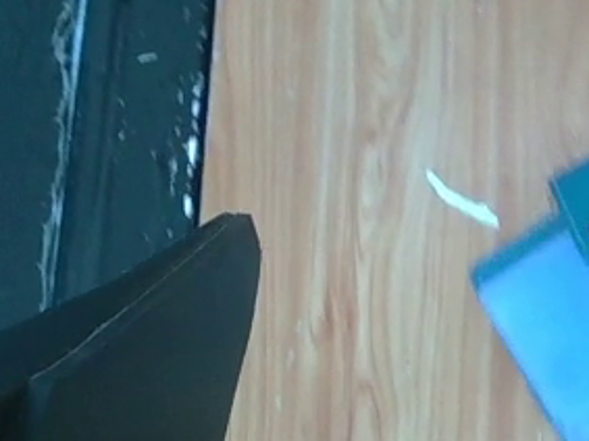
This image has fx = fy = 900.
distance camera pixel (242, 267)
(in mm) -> Pixel (242, 267) sits about 147 mm away.
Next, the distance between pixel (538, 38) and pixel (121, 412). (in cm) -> ~25.7 cm
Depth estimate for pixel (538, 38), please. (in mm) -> Around 318 mm.
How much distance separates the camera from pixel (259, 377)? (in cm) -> Roughly 35.1 cm from the viewpoint.
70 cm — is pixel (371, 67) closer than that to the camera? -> Yep.
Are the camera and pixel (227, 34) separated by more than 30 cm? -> Yep.
